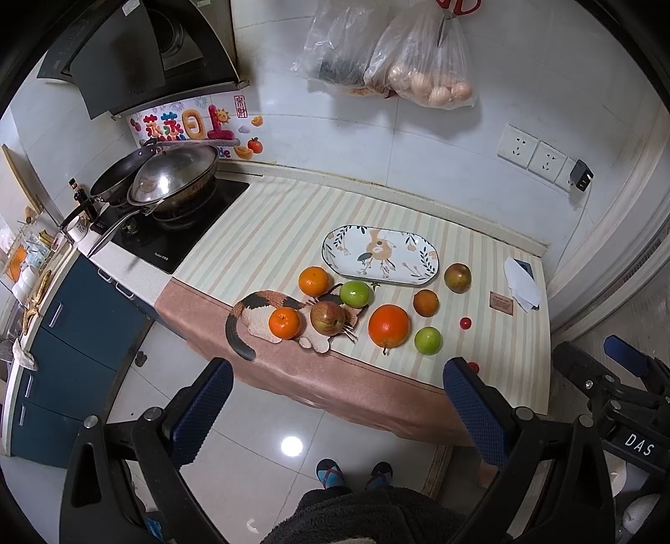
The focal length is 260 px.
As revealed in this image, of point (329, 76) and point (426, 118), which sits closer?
point (329, 76)

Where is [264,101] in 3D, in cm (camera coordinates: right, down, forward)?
(-20.8, -52.5, 57.7)

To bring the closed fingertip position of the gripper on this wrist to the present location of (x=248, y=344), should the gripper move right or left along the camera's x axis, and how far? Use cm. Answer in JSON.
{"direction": "left", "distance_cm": 17.7}

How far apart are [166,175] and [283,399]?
1.051 meters

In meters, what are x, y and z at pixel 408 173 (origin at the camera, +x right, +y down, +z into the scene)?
(0.195, -0.303, 0.636)

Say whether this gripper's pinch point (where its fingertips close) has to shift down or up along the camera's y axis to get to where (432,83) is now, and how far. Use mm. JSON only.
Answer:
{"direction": "up", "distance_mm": 417}

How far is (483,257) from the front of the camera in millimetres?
617

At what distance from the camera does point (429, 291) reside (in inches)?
19.88

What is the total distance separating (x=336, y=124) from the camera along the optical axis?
0.587m

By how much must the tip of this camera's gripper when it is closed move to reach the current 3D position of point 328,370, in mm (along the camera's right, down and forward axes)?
(-15, 127, 330)

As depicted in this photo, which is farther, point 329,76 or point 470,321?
point 470,321

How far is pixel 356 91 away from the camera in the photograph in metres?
0.450

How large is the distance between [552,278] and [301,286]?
725 millimetres

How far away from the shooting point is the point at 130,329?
3.656 ft

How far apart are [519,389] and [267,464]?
1078 mm

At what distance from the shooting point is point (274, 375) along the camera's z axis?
0.470 m

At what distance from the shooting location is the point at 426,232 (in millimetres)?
661

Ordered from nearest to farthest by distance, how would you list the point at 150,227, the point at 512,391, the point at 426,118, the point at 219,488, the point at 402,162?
the point at 512,391, the point at 426,118, the point at 402,162, the point at 150,227, the point at 219,488

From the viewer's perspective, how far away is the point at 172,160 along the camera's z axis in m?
0.554

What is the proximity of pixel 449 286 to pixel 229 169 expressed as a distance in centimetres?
83.5

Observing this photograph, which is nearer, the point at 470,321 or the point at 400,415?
the point at 400,415

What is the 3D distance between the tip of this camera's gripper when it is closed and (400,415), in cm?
36.8

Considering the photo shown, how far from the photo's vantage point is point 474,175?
55.4 centimetres

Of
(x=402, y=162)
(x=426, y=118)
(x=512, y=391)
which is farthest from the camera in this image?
(x=402, y=162)

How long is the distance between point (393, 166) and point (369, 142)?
9.5 centimetres

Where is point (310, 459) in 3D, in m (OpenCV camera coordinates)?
(-0.120, 0.803, 0.974)

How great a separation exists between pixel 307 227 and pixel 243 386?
0.902 metres
